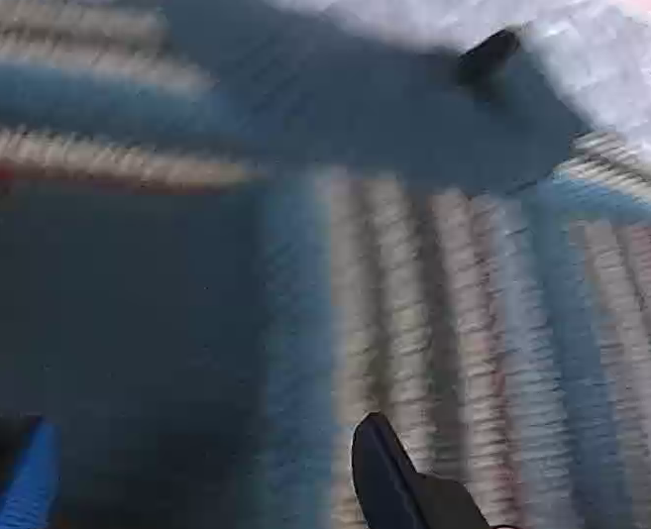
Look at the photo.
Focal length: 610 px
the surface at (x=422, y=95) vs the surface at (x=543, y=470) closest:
the surface at (x=543, y=470)
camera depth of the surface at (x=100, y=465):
13.4 cm
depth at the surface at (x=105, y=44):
18.3 cm
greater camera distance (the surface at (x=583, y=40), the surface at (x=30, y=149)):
the surface at (x=583, y=40)
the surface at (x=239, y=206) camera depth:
17.2 cm
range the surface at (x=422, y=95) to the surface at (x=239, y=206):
10.1 cm
